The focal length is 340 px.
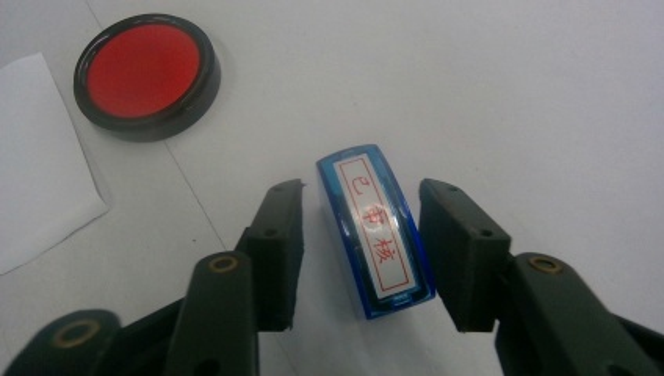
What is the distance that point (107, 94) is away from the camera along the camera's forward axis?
160mm

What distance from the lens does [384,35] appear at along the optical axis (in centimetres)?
18.1

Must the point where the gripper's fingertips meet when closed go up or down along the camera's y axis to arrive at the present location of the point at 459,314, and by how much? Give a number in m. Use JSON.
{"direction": "down", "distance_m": 0.022}

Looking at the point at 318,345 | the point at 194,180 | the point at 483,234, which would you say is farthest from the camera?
the point at 194,180

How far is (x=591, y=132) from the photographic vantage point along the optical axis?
0.513 feet

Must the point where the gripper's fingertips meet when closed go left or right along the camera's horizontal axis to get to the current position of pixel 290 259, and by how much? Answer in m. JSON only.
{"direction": "left", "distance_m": 0.018}

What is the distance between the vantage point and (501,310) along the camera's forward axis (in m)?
0.071

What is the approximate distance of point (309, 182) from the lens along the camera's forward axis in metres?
0.154

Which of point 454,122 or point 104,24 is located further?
point 104,24

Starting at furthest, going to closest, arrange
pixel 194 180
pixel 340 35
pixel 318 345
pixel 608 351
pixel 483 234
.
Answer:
pixel 340 35, pixel 194 180, pixel 318 345, pixel 483 234, pixel 608 351

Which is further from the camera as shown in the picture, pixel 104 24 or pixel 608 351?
pixel 104 24

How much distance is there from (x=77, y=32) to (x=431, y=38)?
0.197 meters

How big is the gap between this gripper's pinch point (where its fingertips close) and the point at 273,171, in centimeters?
5.8

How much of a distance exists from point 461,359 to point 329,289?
0.183ft

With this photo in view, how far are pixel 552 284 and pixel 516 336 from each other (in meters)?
0.013

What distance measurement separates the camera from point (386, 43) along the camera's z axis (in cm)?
17.9

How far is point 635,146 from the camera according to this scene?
153mm

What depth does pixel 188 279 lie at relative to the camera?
5.57 inches

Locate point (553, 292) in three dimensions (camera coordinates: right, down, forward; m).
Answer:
(0.040, 0.019, 0.060)

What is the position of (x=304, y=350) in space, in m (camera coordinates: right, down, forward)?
(-0.010, 0.063, 0.131)

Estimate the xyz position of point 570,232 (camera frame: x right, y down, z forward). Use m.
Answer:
(0.100, 0.019, 0.141)

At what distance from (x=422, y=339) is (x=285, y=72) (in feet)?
0.454

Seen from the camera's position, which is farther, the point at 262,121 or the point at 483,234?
the point at 262,121

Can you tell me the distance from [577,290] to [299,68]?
0.501 feet

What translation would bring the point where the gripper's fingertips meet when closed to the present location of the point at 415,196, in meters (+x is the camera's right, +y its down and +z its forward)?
(0.028, -0.002, 0.037)

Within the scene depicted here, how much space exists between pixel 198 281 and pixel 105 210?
118 millimetres

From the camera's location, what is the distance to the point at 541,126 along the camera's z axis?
0.159 m
